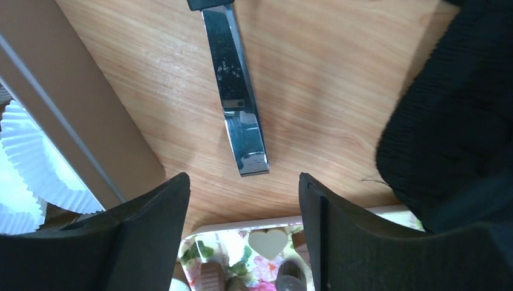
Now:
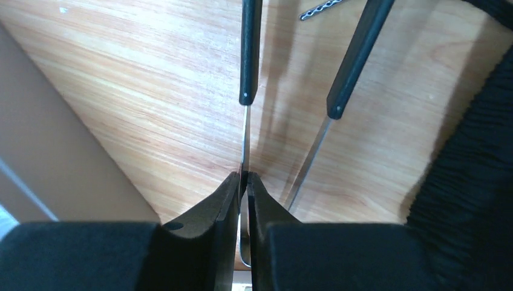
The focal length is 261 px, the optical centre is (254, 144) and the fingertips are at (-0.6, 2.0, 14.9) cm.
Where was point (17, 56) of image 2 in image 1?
out of view
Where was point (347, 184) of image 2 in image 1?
[348, 127]
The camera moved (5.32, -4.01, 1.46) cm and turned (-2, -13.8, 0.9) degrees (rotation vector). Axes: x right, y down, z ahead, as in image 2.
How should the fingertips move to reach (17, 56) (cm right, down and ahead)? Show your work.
In image 1: out of view, so can't triangulate
Depth by eye ≈ 14.9 cm
Right of the camera = (x − centre x) × depth / focal length = (17 − 254) × 14.9 / 261 = -13.5 cm
Down from the camera = (y − centre y) × depth / focal length = (56 − 144) × 14.9 / 261 = -5.0 cm
From the fingertips = (right, down, depth) − fingertips = (-13.5, -5.0, 14.9) − (-0.6, 2.0, 14.9) = (-12.9, -7.0, 0.0) cm
Between the fingers? no
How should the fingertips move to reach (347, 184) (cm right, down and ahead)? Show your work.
In image 1: (348, 127)
Lens distortion: small
With the camera's turn undone = (348, 127) rotated by (2, 13.8, -0.9) degrees = (428, 113)
Disparity in x = 428 − 347 = 81 px
Pixels from centre = 428 − 254 = 174 px
Depth = (focal length × move right − pixels from centre × move ahead) / disparity = (261 × 5.32 − 174 × 1.46) / 81 = (1388.52 − 254.04) / 81 = 1134.48 / 81 = 14.0 cm
Right of the camera = (x − centre x) × depth / focal length = (347 − 254) × 14.0 / 261 = 5.0 cm
Down from the camera = (y − centre y) × depth / focal length = (184 − 144) × 14.0 / 261 = 2.1 cm
From the fingertips = (right, down, depth) − fingertips = (5.0, 2.1, 14.0) − (-0.6, 2.0, 14.9) = (5.6, 0.1, -0.9) cm
Between the fingers? no
